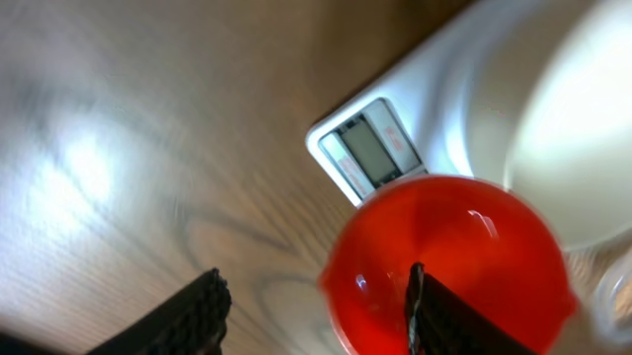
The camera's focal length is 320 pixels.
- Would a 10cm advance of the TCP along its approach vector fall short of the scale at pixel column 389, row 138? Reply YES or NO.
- YES
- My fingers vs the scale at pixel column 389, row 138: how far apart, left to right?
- 5.1cm to the right
